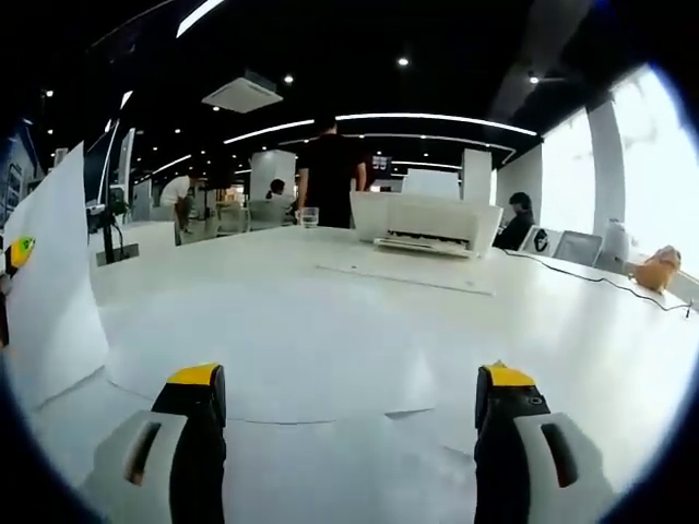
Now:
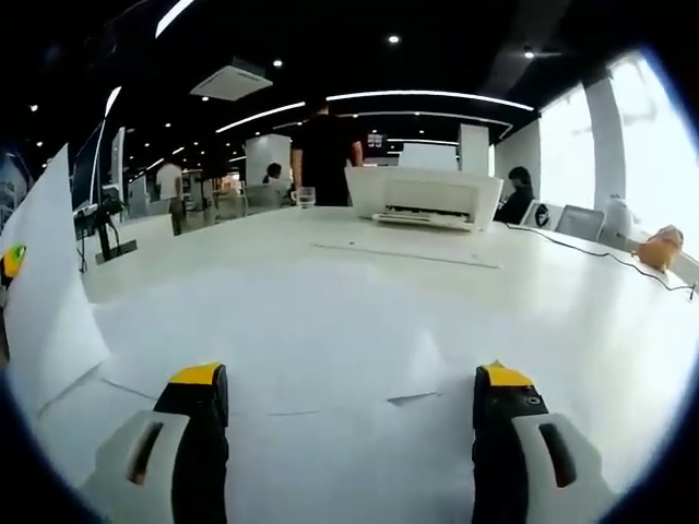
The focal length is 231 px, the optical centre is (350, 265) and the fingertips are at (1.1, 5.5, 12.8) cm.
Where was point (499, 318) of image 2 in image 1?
[493, 342]
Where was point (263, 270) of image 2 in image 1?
[267, 288]
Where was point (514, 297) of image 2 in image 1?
[508, 323]
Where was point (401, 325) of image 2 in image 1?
[398, 347]
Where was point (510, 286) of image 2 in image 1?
[506, 311]
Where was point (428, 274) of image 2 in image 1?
[426, 300]
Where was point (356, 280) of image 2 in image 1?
[355, 301]
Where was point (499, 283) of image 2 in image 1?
[495, 308]
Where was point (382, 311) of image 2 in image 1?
[381, 333]
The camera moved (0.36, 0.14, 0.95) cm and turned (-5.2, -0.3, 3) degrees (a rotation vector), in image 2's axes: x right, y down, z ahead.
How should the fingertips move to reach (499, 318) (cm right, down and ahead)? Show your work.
In image 1: (493, 342)
Lens distortion: too large to triangulate
Estimated depth ≈ 16.1 cm
Right of the camera ≈ 12.6 cm
Down from the camera ≈ 4.5 cm
Offset = (right, down, depth) − fingertips = (12.6, 4.5, 16.1) − (1.1, 5.5, 12.8) = (11.5, -1.0, 3.3) cm
Would closing now pinch that exact spot? no
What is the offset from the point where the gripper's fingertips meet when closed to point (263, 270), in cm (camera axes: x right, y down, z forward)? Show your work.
In image 1: (267, 288)
Lens distortion: small
Without the rotation = (267, 288) rotated by (5.2, 0.3, -3) degrees = (270, 271)
Parallax in x = 270 − 263 = 7 px, too small to triangulate
Estimated depth ≈ 26.8 cm
Right of the camera ≈ -10.5 cm
Down from the camera ≈ 0.6 cm
Offset = (right, down, depth) − fingertips = (-10.5, 0.6, 26.8) − (1.1, 5.5, 12.8) = (-11.6, -4.9, 14.0) cm
Would closing now pinch that exact spot? no
